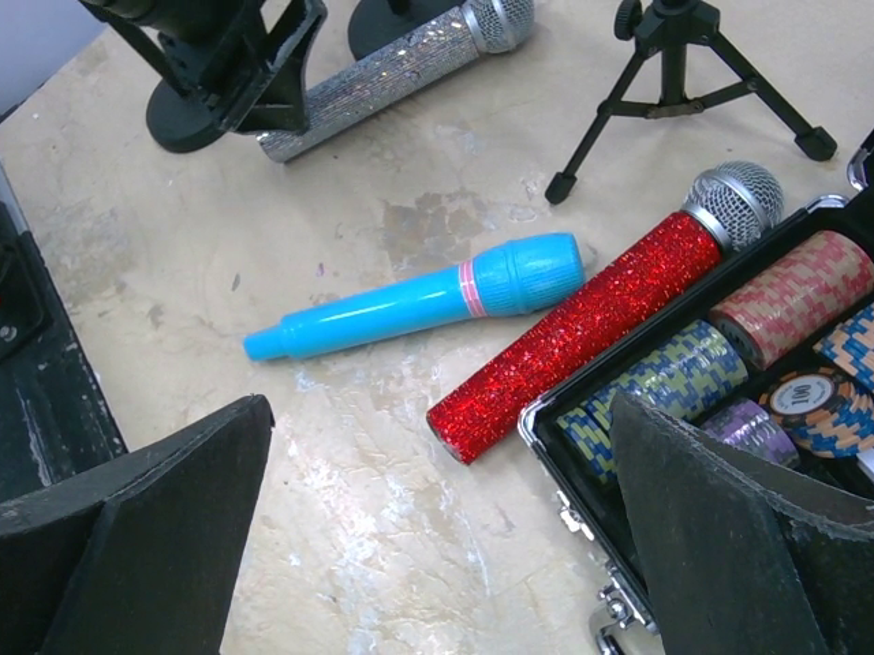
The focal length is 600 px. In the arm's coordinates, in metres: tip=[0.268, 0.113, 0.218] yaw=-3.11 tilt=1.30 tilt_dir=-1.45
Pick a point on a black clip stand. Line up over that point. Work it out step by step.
Black clip stand: at (682, 30)
Spot straight below the gripper: (559, 545)
Error right in the image: about 0.104 m
Error up in the image: about 0.240 m
Image right, in the arm's axes = (cos(yaw), sin(yaw)) = (cos(-3.11), sin(-3.11)) = (-1.000, -0.032)
Image up, in the arm's axes = (-sin(yaw), cos(yaw)) = (0.032, -1.000)
Move = error right * image right + error up * image up = 0.104 * (-1.000, -0.032) + 0.240 * (0.032, -1.000) = (-0.096, -0.243) m
New position = tip + move = (0.268, 0.113) + (-0.096, -0.243) = (0.172, -0.130) m
Length of the move = sqrt((-0.096)^2 + (-0.243)^2) = 0.261 m
Already lined up (within 0.02 m)? 0.261 >= 0.02, so no
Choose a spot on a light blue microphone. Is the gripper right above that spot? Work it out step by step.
Light blue microphone: at (516, 280)
Spot straight below the gripper: (559, 545)
Error right in the image: about -0.004 m
Error up in the image: about 0.140 m
Image right, in the arm's axes = (cos(yaw), sin(yaw)) = (cos(-3.11), sin(-3.11)) = (-1.000, -0.032)
Image up, in the arm's axes = (-sin(yaw), cos(yaw)) = (0.032, -1.000)
Move = error right * image right + error up * image up = -0.004 * (-1.000, -0.032) + 0.140 * (0.032, -1.000) = (0.008, -0.140) m
New position = tip + move = (0.268, 0.113) + (0.008, -0.140) = (0.276, -0.027) m
Length of the move = sqrt(0.008^2 + (-0.140)^2) = 0.140 m
Lined up (within 0.02 m)? 0.140 >= 0.02, so no
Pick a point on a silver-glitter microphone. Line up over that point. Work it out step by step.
Silver-glitter microphone: at (440, 44)
Spot straight below the gripper: (559, 545)
Error right in the image: about -0.044 m
Error up in the image: about 0.346 m
Image right, in the arm's axes = (cos(yaw), sin(yaw)) = (cos(-3.11), sin(-3.11)) = (-1.000, -0.032)
Image up, in the arm's axes = (-sin(yaw), cos(yaw)) = (0.032, -1.000)
Move = error right * image right + error up * image up = -0.044 * (-1.000, -0.032) + 0.346 * (0.032, -1.000) = (0.055, -0.345) m
New position = tip + move = (0.268, 0.113) + (0.055, -0.345) = (0.323, -0.232) m
Length of the move = sqrt(0.055^2 + (-0.345)^2) = 0.349 m
Already lined up (within 0.02 m)? 0.349 >= 0.02, so no
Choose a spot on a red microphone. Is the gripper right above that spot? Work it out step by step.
Red microphone: at (734, 205)
Spot straight below the gripper: (559, 545)
Error right in the image: about 0.115 m
Error up in the image: about 0.156 m
Image right, in the arm's axes = (cos(yaw), sin(yaw)) = (cos(-3.11), sin(-3.11)) = (-1.000, -0.032)
Image up, in the arm's axes = (-sin(yaw), cos(yaw)) = (0.032, -1.000)
Move = error right * image right + error up * image up = 0.115 * (-1.000, -0.032) + 0.156 * (0.032, -1.000) = (-0.110, -0.160) m
New position = tip + move = (0.268, 0.113) + (-0.110, -0.160) = (0.158, -0.047) m
Length of the move = sqrt((-0.110)^2 + (-0.160)^2) = 0.194 m
Lined up (within 0.02 m)? 0.194 >= 0.02, so no
